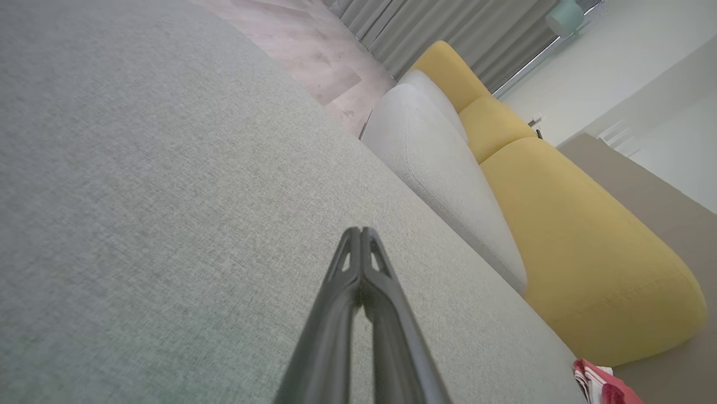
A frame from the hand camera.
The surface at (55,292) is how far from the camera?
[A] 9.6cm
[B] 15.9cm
[A] 9.6cm
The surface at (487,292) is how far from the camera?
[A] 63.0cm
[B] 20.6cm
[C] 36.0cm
[C] 36.0cm
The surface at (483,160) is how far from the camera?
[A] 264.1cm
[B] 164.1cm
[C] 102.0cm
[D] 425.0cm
[B] 164.1cm
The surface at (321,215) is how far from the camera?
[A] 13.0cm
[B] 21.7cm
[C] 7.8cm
[B] 21.7cm
